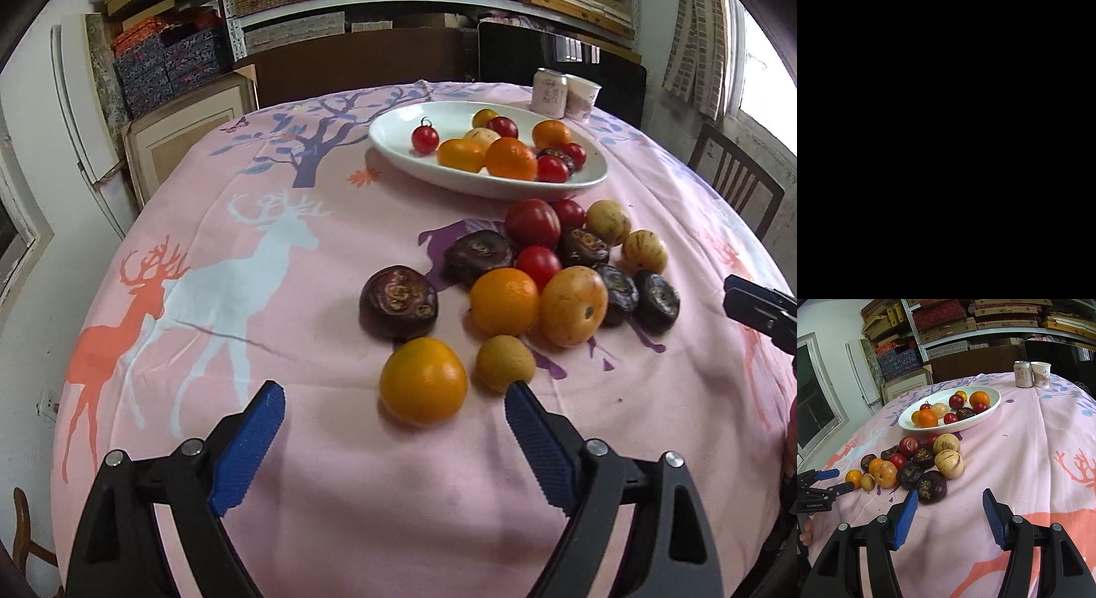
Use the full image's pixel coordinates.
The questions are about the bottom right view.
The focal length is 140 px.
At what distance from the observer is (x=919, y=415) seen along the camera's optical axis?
0.923 feet

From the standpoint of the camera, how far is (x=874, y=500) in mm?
200

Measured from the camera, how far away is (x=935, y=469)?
219mm

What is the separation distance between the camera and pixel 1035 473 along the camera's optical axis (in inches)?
5.97

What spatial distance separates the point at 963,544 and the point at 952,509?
48mm

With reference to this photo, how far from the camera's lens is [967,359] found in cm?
105.5

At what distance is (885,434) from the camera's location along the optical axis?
38.4 centimetres

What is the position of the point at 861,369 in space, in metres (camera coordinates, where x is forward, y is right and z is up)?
(1.179, -0.939, 0.890)

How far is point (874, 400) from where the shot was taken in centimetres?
143.0

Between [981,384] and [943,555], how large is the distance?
0.545 metres

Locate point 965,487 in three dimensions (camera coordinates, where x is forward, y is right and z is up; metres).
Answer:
(0.175, 0.024, -0.049)

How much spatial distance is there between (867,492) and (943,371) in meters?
1.253

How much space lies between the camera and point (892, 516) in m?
0.078

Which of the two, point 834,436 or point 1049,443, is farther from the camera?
point 834,436

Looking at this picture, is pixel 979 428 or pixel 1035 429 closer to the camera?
pixel 1035 429

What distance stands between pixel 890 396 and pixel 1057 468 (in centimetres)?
162.4

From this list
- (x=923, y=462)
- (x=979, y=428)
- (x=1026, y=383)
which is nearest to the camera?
(x=923, y=462)
